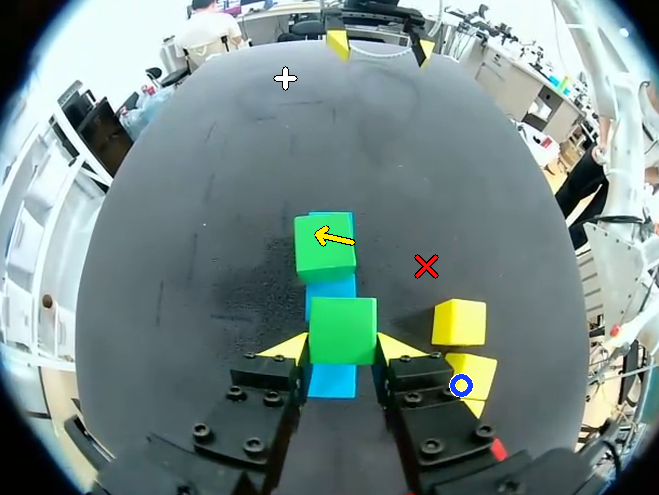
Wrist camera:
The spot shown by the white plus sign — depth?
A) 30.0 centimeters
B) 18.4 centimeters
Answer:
A)
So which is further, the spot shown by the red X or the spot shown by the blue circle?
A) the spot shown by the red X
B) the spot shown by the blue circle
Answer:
A)
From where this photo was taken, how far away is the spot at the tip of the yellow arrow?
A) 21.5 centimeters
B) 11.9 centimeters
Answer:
B)
